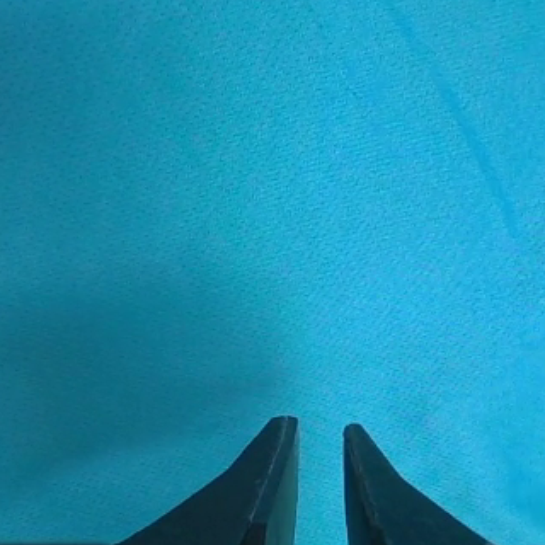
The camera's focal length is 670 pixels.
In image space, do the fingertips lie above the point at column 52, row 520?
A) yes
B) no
A
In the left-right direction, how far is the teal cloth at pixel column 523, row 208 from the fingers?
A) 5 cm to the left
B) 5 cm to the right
B
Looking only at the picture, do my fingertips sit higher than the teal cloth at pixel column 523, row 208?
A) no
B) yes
A
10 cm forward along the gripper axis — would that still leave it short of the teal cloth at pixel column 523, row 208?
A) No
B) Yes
A
